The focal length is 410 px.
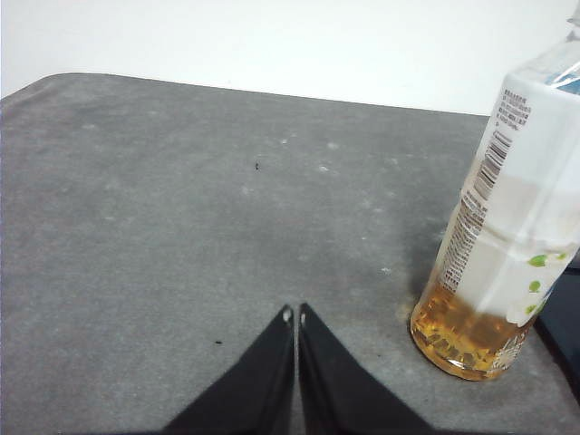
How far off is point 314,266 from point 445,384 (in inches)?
4.95

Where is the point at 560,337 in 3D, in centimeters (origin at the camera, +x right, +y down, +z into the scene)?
(18.2, 8.3, 28.5)

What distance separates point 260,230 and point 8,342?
0.635 feet

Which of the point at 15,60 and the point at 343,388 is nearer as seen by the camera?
the point at 343,388

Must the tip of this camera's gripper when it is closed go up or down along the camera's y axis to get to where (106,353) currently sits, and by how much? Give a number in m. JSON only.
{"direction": "down", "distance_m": 0.050}

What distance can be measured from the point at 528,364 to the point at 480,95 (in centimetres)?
56.3

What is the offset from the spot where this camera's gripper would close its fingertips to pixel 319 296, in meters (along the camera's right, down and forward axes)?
(0.016, 0.028, 0.179)

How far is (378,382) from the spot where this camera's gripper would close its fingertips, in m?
0.05

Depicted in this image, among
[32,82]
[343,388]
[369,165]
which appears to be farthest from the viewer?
[32,82]

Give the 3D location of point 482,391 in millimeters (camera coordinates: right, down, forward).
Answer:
(111, 104, 248)

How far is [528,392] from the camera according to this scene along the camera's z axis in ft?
0.82

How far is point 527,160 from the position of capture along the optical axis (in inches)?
7.40

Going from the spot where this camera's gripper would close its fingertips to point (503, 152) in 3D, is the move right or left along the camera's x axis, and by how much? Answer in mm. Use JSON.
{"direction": "right", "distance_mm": 96}

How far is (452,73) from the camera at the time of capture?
689 millimetres

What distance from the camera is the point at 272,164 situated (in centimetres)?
47.4

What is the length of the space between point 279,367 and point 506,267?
165mm

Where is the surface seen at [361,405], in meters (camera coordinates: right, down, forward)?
(0.011, 0.033, 0.072)

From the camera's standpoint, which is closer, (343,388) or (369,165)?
(343,388)

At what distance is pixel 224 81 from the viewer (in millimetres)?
689

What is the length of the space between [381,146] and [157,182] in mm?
300

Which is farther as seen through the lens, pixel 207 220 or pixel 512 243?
pixel 207 220

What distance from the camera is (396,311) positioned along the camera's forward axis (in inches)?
11.71

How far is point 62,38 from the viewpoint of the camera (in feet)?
2.12

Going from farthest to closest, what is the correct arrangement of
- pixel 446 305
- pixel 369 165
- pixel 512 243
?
1. pixel 369 165
2. pixel 446 305
3. pixel 512 243

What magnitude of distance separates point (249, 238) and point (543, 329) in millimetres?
232

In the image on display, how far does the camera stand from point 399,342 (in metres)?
0.27

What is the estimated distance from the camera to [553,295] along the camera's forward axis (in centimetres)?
32.4
